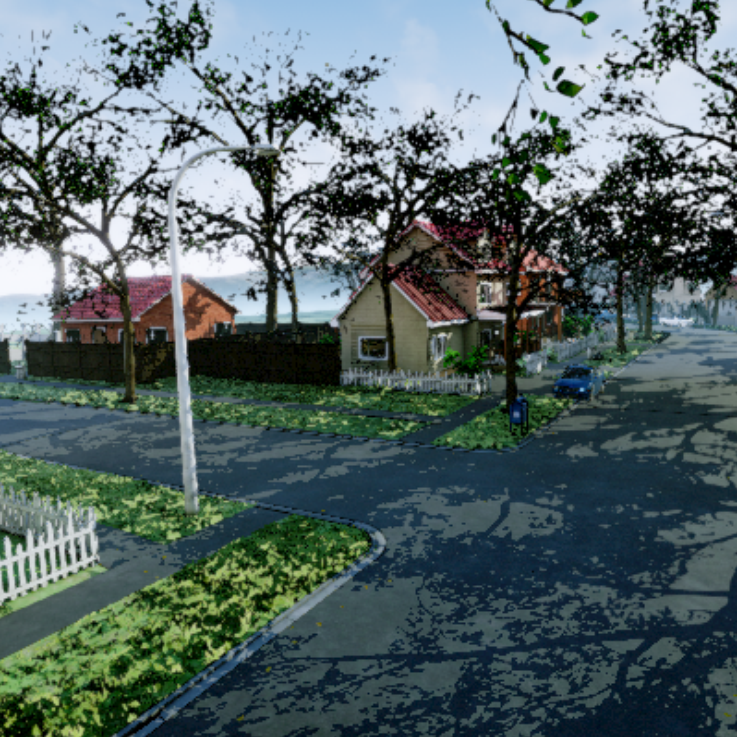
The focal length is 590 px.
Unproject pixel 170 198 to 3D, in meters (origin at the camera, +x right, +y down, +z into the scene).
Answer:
(-4.44, -3.85, 13.50)

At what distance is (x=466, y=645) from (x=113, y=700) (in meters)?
4.86

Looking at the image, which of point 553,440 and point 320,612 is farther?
point 553,440

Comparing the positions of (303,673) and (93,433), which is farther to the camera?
(93,433)

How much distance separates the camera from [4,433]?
2486 centimetres

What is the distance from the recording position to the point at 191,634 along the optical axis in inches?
371

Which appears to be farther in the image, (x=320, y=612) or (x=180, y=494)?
(x=180, y=494)

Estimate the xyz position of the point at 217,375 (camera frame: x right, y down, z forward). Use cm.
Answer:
(-925, 44, 3683)

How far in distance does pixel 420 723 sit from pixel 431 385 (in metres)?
24.4

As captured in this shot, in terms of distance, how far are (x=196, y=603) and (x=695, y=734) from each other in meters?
7.59

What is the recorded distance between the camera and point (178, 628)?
31.1 feet

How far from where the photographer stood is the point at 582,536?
40.5 ft

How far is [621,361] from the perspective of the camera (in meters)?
40.3

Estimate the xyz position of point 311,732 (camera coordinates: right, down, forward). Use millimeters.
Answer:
(-673, 4374, 7220)

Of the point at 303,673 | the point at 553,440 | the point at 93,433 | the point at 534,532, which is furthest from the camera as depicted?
the point at 93,433

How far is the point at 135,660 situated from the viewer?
28.9 feet

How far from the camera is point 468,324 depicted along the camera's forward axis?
122 feet

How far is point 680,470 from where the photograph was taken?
16.4m

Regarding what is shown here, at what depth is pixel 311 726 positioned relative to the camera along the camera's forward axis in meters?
7.31

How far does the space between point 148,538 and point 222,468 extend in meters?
5.36

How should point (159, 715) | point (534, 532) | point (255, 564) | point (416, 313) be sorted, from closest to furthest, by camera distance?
point (159, 715) → point (255, 564) → point (534, 532) → point (416, 313)

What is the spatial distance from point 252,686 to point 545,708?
3.86 m

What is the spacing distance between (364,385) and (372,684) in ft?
76.8
